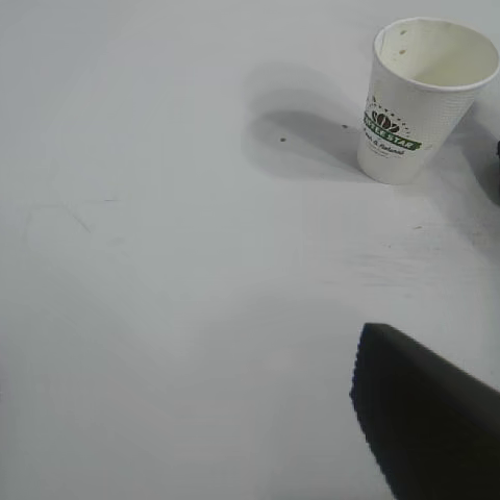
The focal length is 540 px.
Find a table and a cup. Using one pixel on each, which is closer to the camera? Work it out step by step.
Table: pixel (153, 208), depth ≈ 45.5 cm
Cup: pixel (419, 99), depth ≈ 37.8 cm
Depths: 37.8 < 45.5
Answer: cup
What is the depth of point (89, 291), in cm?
41.0
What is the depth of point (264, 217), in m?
0.447
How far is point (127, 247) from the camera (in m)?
0.432
